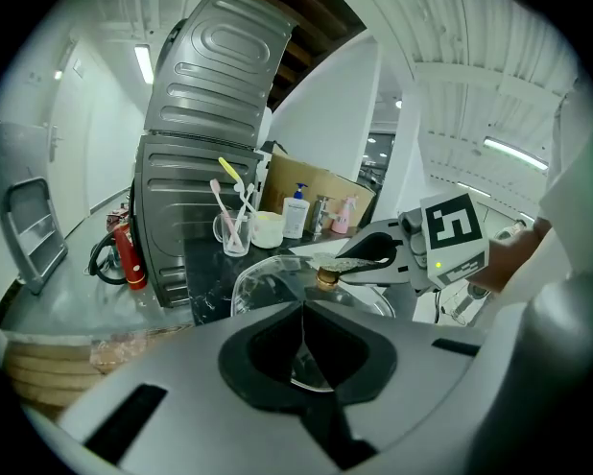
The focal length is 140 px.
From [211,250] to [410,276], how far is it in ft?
1.30

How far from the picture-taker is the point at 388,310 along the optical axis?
0.851ft

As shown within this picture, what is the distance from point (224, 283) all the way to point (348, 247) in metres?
0.23

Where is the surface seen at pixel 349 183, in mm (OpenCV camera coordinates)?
(275, -277, 693)

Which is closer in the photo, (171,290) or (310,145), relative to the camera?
(171,290)

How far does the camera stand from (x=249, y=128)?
1.740 feet

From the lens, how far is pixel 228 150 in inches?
20.59

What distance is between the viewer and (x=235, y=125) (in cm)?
48.8

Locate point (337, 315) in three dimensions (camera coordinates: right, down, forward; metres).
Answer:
(0.025, 0.049, 0.083)

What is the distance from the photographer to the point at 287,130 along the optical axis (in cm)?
163.3

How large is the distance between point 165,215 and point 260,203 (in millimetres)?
703

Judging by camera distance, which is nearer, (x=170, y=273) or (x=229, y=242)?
(x=229, y=242)

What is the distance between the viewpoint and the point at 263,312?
90mm

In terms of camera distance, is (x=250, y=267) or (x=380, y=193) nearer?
(x=250, y=267)

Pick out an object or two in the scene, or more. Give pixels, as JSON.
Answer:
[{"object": "glass pot lid", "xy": [268, 287]}]

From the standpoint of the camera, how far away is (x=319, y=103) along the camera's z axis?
1.23 metres

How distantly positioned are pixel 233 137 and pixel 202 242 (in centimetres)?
46.2

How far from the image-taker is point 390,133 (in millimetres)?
3723
